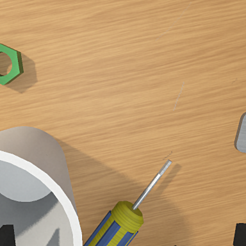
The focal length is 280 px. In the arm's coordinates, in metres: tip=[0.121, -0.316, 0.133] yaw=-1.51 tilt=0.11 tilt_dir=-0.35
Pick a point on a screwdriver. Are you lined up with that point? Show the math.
Screwdriver: pixel (123, 219)
Going straight down, the gripper lands at: (109, 171)
Offset right in the image ≈ 0.007 m
Offset up in the image ≈ -0.021 m
Image right, in the arm's axes = (cos(yaw), sin(yaw)) = (cos(-1.51), sin(-1.51)) = (0.061, -0.998)
Image up, in the arm's axes = (-sin(yaw), cos(yaw)) = (0.998, 0.061)
Move = offset right × image right + offset up × image up = 0.007 × (0.061, -0.998) + (-0.021) × (0.998, 0.061) = (-0.021, -0.008) m
New position = tip + move = (0.121, -0.316) + (-0.021, -0.008) = (0.100, -0.324) m
Distance to move = √((-0.021)² + (-0.008)²) = 0.022 m
Lined up (within 0.02 m)? 0.022 ≥ 0.02, so no
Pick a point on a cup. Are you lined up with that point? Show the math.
Cup: pixel (4, 191)
Going straight down, the gripper lands at: (109, 171)
Offset right in the image ≈ -0.064 m
Offset up in the image ≈ -0.009 m
Image right, in the arm's axes = (cos(yaw), sin(yaw)) = (cos(-1.51), sin(-1.51)) = (0.061, -0.998)
Image up, in the arm's axes = (-sin(yaw), cos(yaw)) = (0.998, 0.061)
Move = offset right × image right + offset up × image up = -0.064 × (0.061, -0.998) + (-0.009) × (0.998, 0.061) = (-0.013, 0.063) m
New position = tip + move = (0.121, -0.316) + (-0.013, 0.063) = (0.108, -0.253) m
Distance to move = √((-0.013)² + 0.063²) = 0.064 m
Lined up (within 0.02 m)? 0.064 ≥ 0.02, so no
